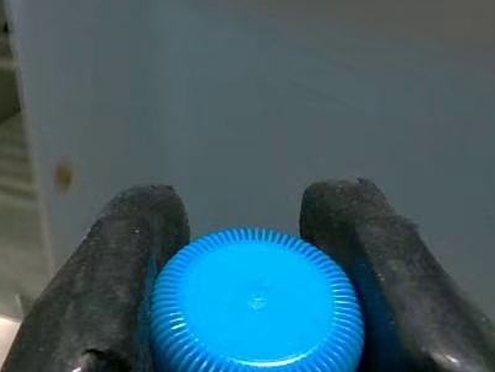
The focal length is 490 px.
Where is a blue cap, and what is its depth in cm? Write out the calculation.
Pixel: (259, 325)
Opposite edges: (152, 344), (362, 344)
Size in pixels = 362 - 152 = 210 px
True size ≈ 2.8 cm
Depth = focal length × true size / size in pixels = 490 × 2.8 / 210 = 6.5 cm
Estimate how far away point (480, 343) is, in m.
0.057
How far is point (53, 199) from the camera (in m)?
0.279
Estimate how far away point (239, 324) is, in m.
0.065
